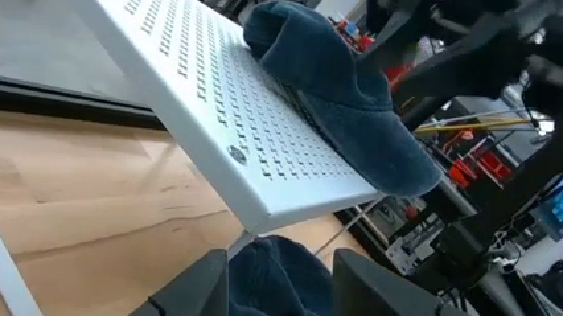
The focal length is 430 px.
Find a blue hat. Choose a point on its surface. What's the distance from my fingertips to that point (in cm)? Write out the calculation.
Where the fingertips would meet: pixel (282, 265), depth ≈ 11.0 cm
Blue hat: pixel (305, 56), depth ≈ 31.4 cm
Forward = object depth − fingertip depth = 31.4 − 11.0 = 20.4 cm
Right of the fingertips ≈ 3.6 cm
Down from the fingertips ≈ -11.8 cm
Distance = √(forward² + right² + down²) = √(20.4² + 3.6² + (-11.8)²) = 23.8 cm
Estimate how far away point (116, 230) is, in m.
0.328
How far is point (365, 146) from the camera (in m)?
0.323
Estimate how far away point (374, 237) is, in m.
0.750
